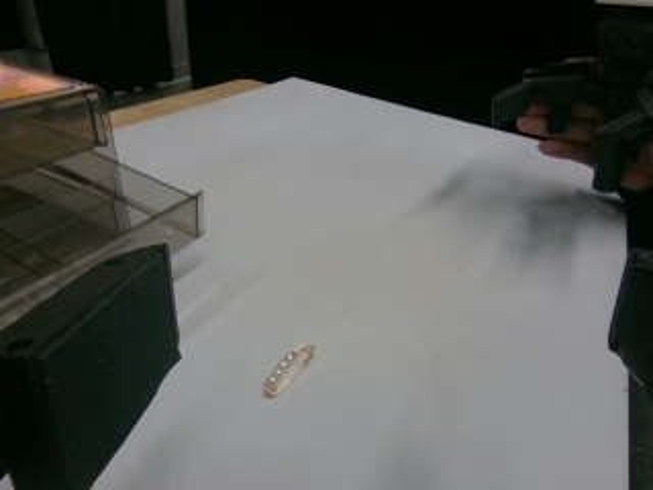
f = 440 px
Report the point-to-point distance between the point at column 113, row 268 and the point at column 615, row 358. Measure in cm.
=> 28.6 centimetres
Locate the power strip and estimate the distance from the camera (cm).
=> power strip not visible
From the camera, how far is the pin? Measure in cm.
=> 23.6 centimetres
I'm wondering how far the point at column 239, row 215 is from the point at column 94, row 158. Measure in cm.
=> 11.5 centimetres
